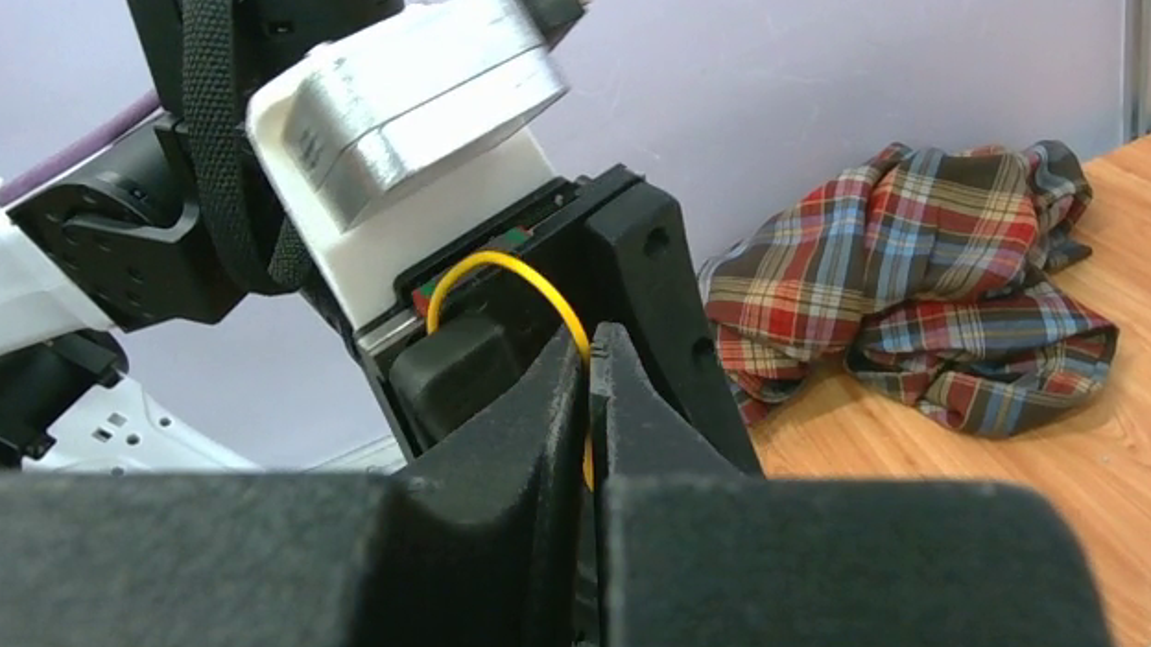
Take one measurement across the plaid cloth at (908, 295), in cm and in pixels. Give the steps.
Physical span ≈ 21.4 cm
Endpoints: (907, 146), (910, 404)
Apparent span = √((910 - 907)² + (404 - 146)²) = 258 px
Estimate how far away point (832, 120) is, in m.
0.740
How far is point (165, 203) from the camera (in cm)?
24.4
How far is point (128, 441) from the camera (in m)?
0.419
